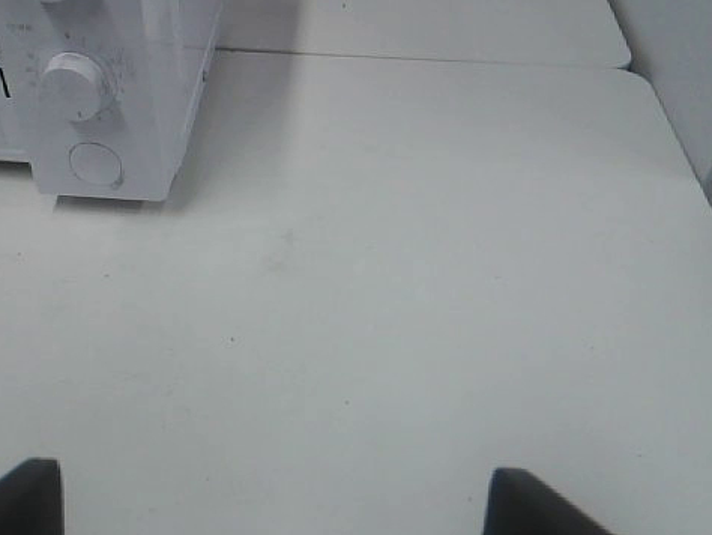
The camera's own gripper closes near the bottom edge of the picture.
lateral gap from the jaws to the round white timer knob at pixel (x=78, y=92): 11.3 cm left
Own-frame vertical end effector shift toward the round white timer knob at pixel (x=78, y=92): up
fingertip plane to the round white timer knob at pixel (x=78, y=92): 36.9 cm
